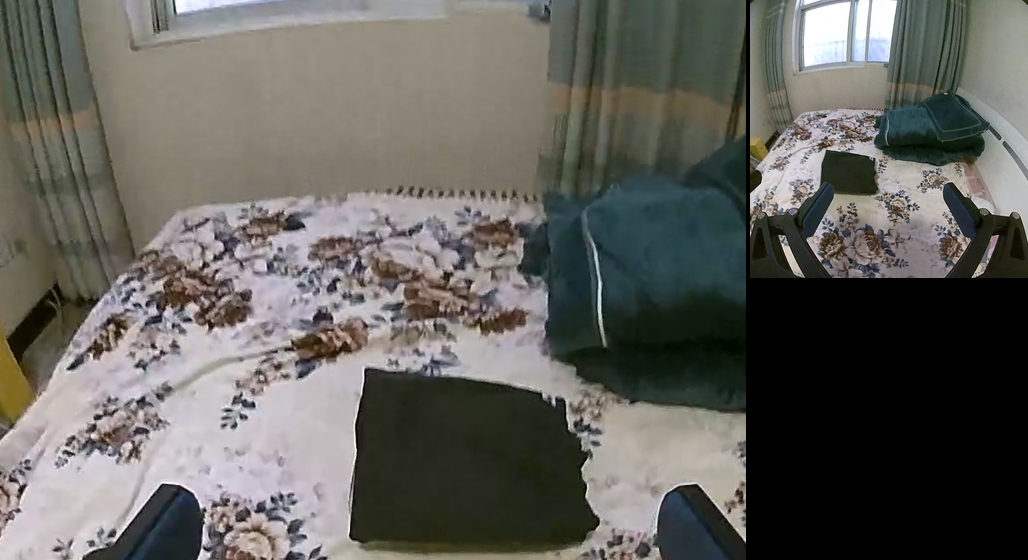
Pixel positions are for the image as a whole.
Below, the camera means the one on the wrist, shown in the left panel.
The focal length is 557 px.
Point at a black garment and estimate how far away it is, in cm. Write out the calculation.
Pixel: (469, 472)
Endpoints: (355, 458), (582, 470)
Span in pixels = √((582 - 355)² + (470 - 458)²) = 227 px
Real span ≈ 18.9 cm
Distance from the camera = focal length · real span / span in pixels = 557 · 18.9 / 227 = 46.4 cm
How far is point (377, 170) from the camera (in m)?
1.087
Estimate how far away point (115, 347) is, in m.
0.648
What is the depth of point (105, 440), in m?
0.523
